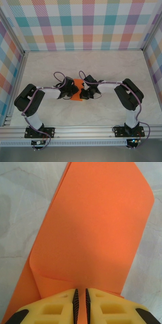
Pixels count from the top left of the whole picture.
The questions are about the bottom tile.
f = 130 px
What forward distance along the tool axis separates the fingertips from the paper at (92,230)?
21mm
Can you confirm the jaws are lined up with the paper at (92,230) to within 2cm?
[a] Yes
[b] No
b
